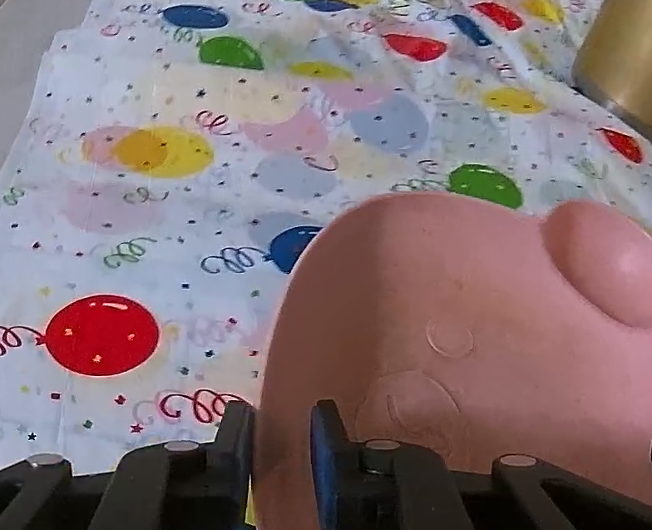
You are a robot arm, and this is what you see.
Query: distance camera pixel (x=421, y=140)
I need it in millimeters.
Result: about 390 mm
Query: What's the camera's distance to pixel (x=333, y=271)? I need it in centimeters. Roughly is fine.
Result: about 20 cm
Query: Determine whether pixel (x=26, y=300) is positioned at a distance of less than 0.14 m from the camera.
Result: no
